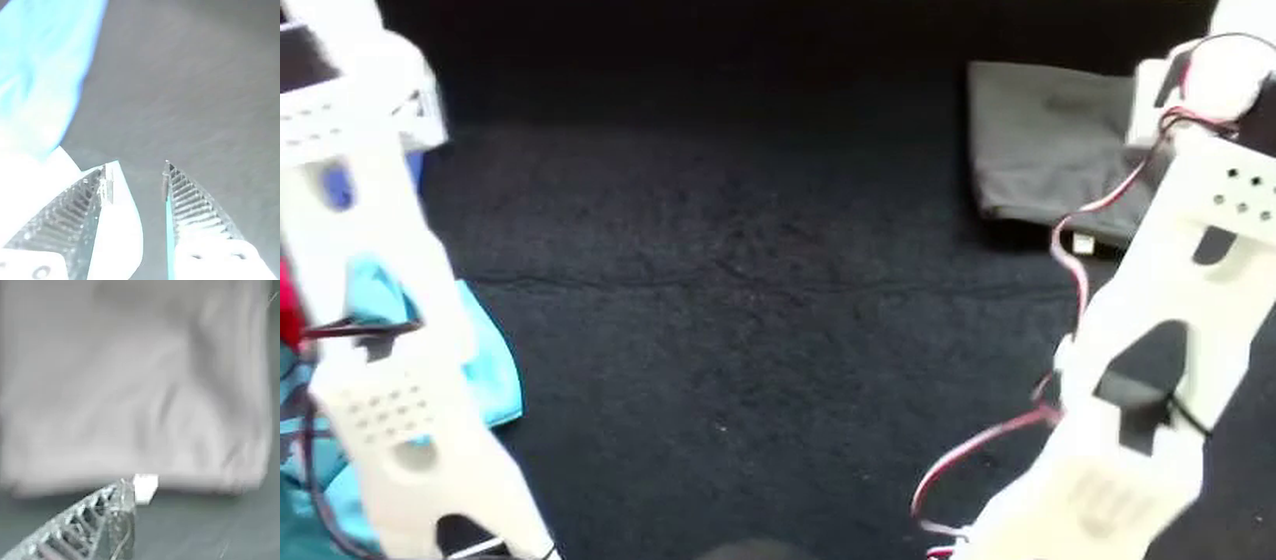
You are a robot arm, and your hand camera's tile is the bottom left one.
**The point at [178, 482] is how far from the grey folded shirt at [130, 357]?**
Around 81 millimetres

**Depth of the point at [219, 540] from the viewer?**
Around 319 millimetres

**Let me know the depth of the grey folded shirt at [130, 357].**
Around 303 millimetres

